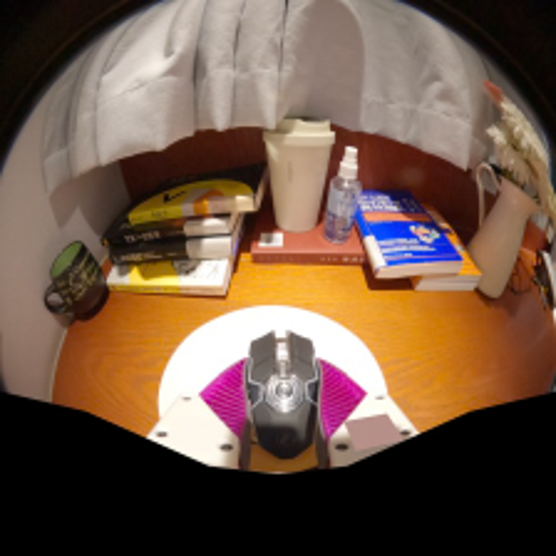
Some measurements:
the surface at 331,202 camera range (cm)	27
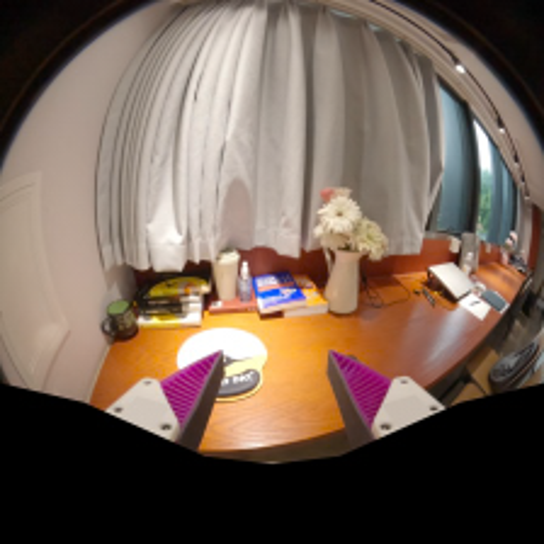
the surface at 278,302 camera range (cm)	65
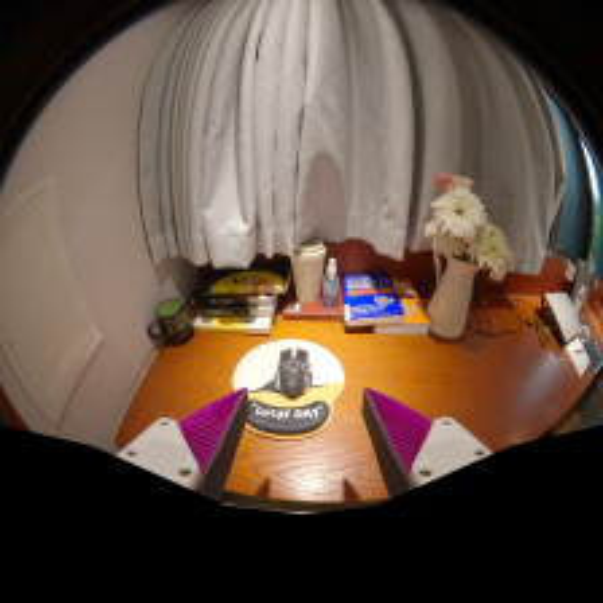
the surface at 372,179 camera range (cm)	52
